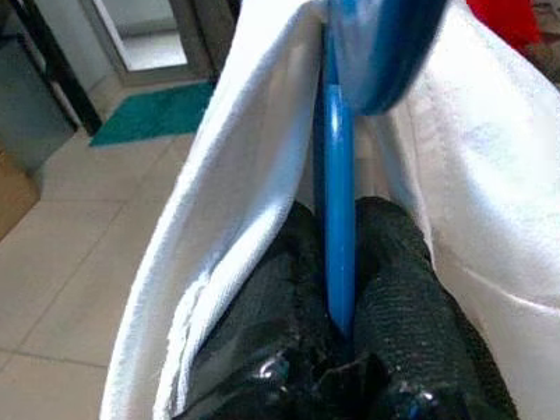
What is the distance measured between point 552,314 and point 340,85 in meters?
0.078

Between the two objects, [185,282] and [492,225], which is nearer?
[185,282]

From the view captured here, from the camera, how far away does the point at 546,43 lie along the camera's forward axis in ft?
2.497

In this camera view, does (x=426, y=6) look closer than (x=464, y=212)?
Yes

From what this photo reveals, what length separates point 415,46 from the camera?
6.2 centimetres

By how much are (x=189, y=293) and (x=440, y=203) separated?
55mm

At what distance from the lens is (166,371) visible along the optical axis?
76 millimetres

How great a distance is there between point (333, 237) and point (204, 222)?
19 millimetres

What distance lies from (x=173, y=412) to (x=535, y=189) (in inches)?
3.17

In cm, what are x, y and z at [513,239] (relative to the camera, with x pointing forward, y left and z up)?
(11.1, -4.6, -0.6)

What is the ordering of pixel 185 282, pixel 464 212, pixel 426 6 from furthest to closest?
pixel 464 212 → pixel 185 282 → pixel 426 6

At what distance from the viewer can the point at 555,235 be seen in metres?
0.112

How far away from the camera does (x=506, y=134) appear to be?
10.9cm

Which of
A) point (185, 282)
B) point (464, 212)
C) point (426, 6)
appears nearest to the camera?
point (426, 6)

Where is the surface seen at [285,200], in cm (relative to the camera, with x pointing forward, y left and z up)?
(7.7, -0.1, 0.1)

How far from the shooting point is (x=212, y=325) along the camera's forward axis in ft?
0.228

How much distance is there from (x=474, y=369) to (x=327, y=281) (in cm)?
1.9

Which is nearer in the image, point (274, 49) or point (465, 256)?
point (274, 49)

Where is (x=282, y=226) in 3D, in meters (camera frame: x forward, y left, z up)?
(0.078, 0.000, -0.002)

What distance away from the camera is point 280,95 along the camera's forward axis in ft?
0.258

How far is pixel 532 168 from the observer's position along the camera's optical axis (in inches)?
4.36

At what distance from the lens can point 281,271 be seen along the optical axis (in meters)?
0.070

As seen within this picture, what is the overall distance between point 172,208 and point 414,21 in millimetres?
40
